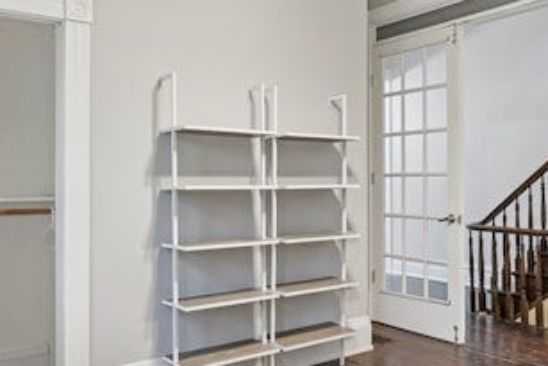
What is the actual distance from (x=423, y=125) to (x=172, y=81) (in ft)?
6.95

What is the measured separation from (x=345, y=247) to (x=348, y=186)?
39 centimetres

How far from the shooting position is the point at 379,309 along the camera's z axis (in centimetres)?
483

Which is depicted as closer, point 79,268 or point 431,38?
point 79,268

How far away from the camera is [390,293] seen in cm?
473

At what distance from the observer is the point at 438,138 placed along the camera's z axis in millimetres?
4341

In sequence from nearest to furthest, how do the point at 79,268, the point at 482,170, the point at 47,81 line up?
the point at 79,268 → the point at 47,81 → the point at 482,170

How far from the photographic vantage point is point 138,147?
315cm

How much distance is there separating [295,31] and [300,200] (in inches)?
43.1

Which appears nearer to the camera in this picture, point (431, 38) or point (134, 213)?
point (134, 213)

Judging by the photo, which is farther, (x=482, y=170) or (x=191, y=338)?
(x=482, y=170)

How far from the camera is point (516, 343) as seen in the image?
4.19 m

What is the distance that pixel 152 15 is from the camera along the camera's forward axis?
10.5 feet

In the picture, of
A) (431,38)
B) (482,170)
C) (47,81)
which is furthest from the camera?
(482,170)

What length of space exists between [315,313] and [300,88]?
57.7 inches

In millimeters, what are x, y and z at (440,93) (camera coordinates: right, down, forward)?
(1254, -672, 4347)

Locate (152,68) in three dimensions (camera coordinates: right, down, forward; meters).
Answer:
(-0.64, -0.61, 3.19)

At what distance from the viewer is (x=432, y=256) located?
14.4ft

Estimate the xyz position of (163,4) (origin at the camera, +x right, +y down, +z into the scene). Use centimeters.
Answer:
(-59, -97, 323)

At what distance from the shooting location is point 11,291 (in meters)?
3.44

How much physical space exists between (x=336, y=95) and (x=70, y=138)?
5.92ft

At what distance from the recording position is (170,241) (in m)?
3.22

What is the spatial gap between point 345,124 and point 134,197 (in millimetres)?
1440
